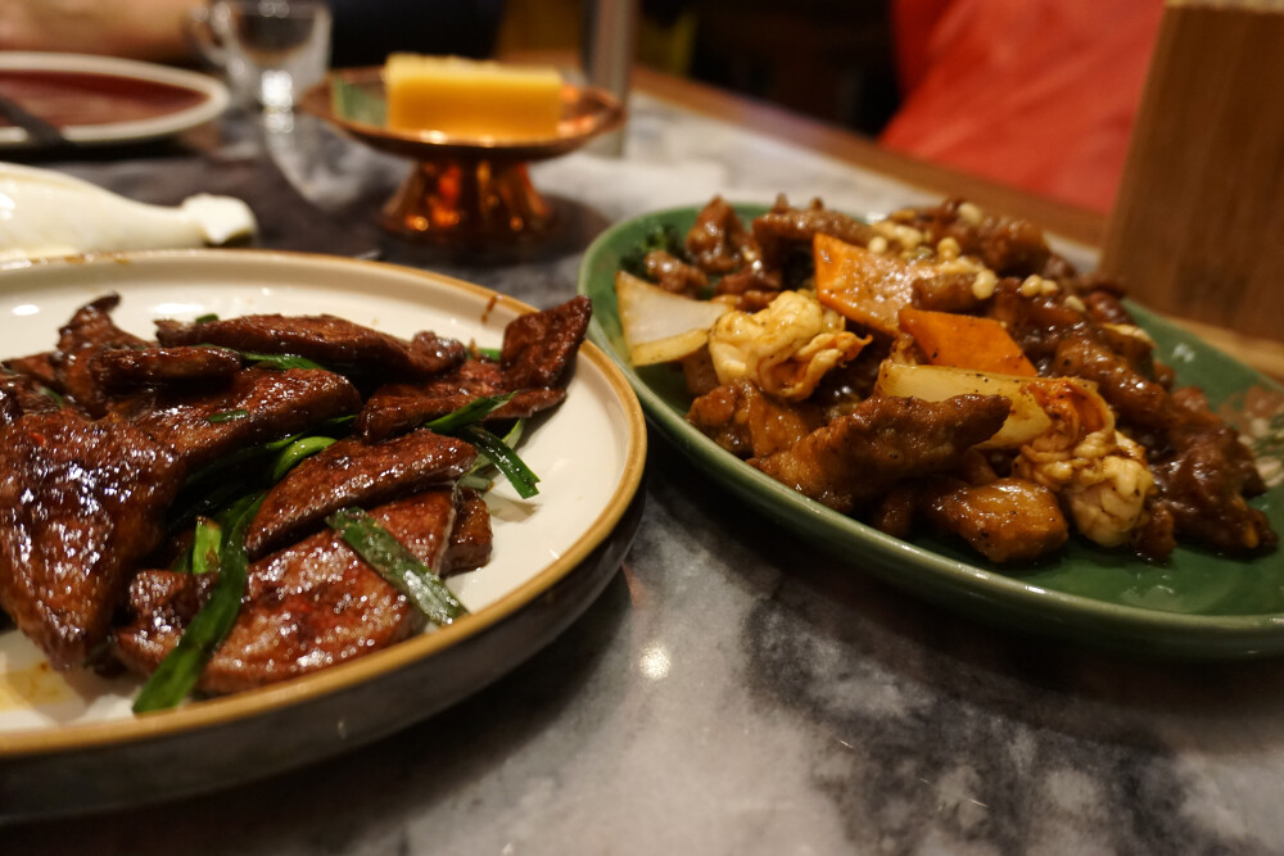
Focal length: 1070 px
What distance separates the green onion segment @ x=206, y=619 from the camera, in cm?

21.8 cm

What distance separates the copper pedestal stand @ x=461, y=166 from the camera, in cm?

50.1 cm

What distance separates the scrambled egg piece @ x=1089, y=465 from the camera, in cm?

28.9 cm

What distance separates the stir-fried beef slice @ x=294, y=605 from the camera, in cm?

22.5 cm

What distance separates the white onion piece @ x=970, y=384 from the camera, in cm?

29.5 cm

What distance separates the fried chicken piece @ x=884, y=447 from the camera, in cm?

27.0 cm

